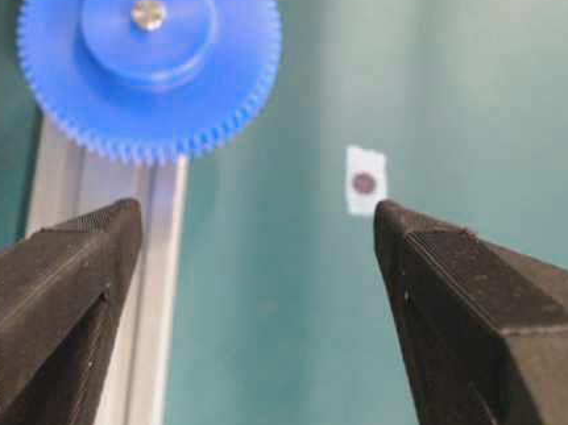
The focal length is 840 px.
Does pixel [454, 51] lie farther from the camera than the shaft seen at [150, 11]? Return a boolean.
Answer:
true
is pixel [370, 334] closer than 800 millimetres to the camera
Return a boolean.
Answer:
true
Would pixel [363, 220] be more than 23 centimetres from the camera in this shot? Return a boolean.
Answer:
true
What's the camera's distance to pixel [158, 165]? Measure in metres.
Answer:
It's 0.368 metres away.
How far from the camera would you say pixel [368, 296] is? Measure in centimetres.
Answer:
Approximately 36.1 centimetres.
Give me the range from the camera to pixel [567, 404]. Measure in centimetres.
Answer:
I'd estimate 8.0 centimetres.
